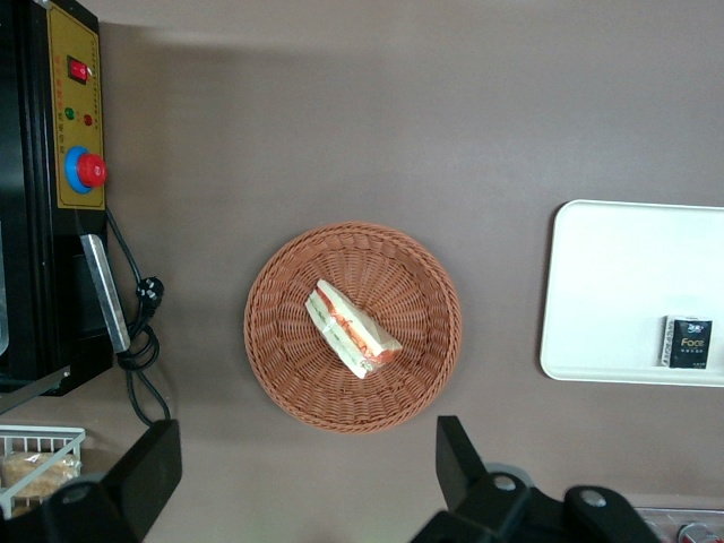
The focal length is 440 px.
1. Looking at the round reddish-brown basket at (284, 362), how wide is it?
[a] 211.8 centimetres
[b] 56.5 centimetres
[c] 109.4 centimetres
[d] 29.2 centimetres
[d]
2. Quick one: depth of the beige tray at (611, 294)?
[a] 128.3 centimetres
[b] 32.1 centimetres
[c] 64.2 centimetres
[c]
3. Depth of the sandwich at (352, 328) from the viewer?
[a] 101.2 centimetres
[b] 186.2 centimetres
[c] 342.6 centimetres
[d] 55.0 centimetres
[d]
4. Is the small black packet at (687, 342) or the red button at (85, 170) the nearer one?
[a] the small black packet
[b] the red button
[b]
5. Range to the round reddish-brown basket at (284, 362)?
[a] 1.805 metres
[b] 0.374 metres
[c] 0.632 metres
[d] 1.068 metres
[c]
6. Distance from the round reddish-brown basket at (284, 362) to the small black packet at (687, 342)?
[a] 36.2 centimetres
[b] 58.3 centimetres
[b]
